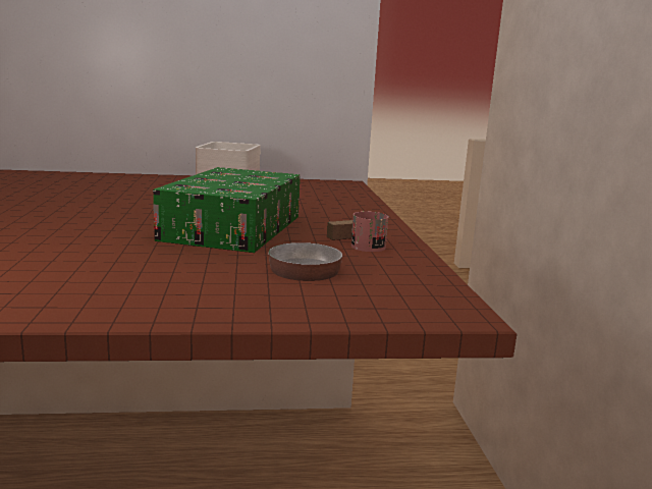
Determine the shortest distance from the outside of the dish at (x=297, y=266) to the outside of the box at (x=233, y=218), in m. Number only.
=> 0.048
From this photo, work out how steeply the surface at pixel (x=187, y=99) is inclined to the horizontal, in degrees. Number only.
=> 90
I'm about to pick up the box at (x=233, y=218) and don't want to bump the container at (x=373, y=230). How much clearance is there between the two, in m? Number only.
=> 0.120
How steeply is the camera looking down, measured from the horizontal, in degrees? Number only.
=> 16
